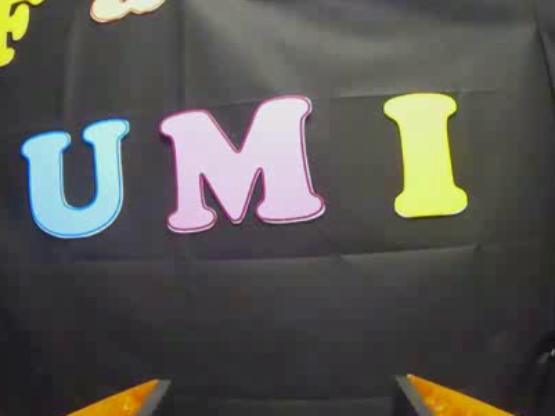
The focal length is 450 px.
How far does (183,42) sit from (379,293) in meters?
0.83

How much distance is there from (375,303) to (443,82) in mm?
577

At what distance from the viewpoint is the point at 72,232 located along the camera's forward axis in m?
1.02

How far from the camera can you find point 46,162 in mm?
1050

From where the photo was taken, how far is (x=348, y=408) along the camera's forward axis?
0.91m

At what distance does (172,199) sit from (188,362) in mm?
429

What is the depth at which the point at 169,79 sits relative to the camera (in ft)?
3.41

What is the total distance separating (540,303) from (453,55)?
67.7 cm

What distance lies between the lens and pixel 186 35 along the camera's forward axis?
3.434ft

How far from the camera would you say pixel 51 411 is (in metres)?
1.01

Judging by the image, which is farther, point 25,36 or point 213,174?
point 25,36

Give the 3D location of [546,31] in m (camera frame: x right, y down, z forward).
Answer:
(0.642, -0.487, 0.871)

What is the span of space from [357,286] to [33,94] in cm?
101.1

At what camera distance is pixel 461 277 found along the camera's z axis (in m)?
0.90

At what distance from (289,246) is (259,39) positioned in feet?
1.86

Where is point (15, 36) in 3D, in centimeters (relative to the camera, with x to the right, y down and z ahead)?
(-80.1, -59.7, 112.5)

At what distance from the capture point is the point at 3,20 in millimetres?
1143

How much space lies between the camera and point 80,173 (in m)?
1.03

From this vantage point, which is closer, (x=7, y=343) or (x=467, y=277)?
(x=467, y=277)

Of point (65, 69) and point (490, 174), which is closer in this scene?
point (490, 174)

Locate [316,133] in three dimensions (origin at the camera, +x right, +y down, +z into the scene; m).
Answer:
(0.083, -0.185, 0.966)
